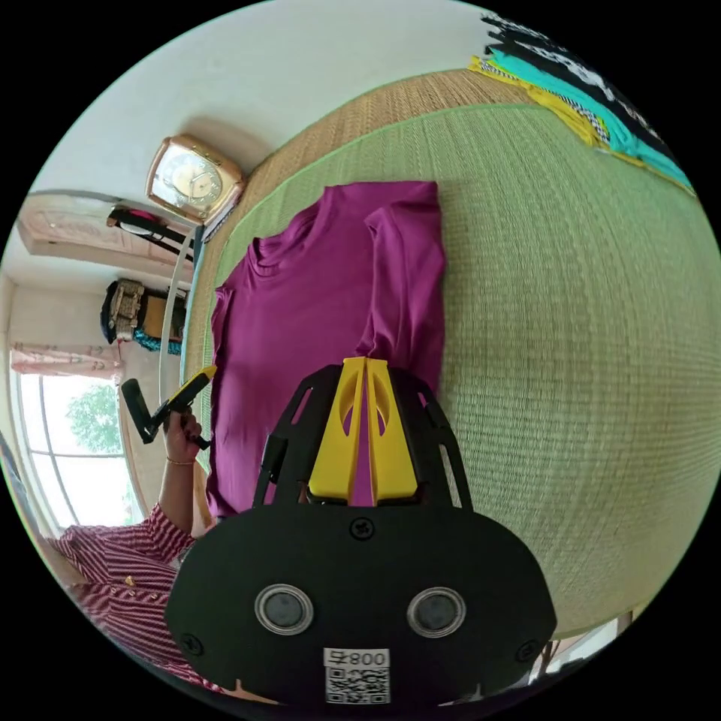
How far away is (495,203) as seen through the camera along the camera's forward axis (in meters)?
0.11

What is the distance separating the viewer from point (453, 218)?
12.8 cm

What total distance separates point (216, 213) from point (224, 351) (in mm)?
489

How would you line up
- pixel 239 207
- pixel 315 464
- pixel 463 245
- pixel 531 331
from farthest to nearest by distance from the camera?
pixel 239 207 > pixel 463 245 > pixel 531 331 > pixel 315 464

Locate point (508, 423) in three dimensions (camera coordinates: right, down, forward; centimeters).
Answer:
(8.9, 3.4, 10.4)

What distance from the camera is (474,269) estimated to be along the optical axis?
121mm

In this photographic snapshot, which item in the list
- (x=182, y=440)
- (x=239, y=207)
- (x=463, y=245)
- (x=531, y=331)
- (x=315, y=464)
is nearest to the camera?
(x=315, y=464)

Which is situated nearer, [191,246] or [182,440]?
[182,440]

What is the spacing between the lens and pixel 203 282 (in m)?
0.47

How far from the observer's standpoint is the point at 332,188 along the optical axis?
178mm

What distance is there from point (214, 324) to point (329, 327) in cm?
27.4

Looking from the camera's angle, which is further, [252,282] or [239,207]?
[239,207]

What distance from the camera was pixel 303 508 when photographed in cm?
4.9

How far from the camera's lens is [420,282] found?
129 mm

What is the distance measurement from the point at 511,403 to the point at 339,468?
0.10 m

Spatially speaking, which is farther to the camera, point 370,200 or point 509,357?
point 370,200

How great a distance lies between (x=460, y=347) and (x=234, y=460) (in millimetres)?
333

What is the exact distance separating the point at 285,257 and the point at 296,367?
0.453 feet

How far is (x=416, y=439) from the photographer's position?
0.07 metres

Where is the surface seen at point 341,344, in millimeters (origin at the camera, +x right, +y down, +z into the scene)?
(-15, -20, 178)

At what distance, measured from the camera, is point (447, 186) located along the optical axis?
0.422 feet

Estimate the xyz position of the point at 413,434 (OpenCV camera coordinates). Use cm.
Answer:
(2.1, 2.5, 7.6)

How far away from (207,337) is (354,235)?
0.40 m
